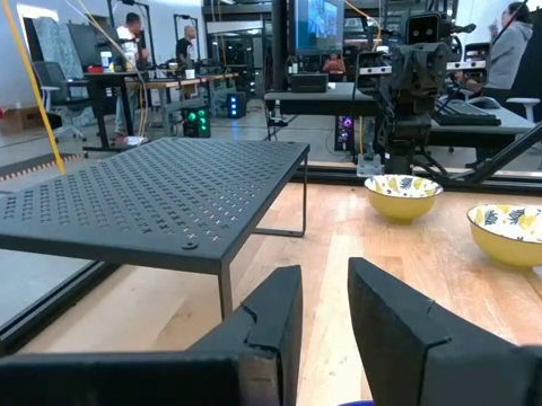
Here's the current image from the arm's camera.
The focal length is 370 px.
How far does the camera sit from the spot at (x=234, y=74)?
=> 4280 mm
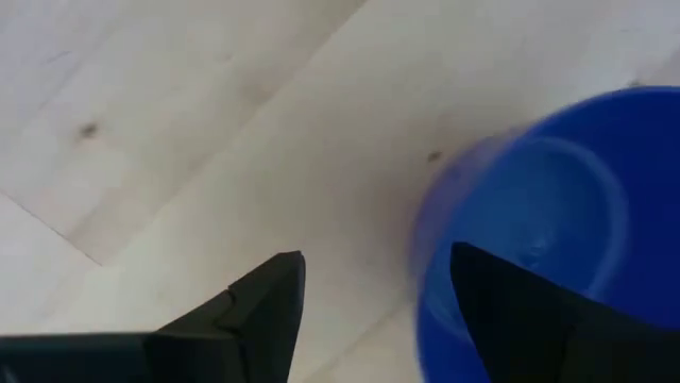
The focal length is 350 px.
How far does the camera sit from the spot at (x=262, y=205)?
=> 125 mm
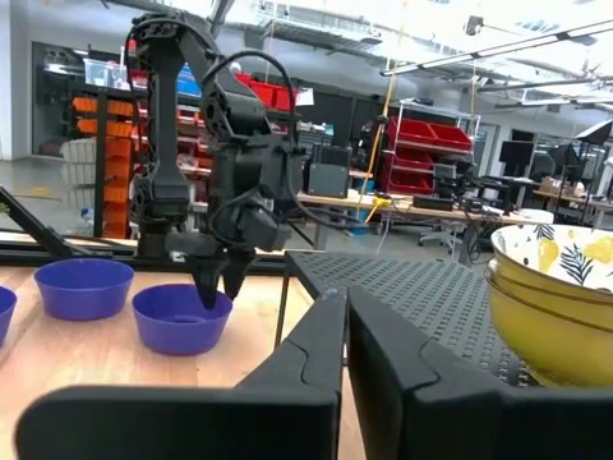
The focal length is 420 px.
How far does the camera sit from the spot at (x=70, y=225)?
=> 2757 mm
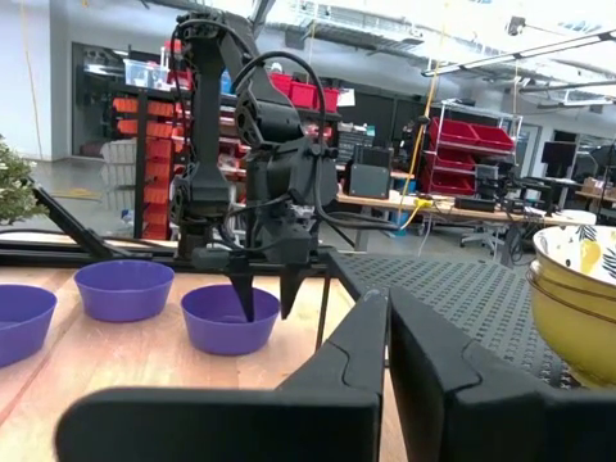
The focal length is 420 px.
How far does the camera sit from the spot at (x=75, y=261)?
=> 690 mm
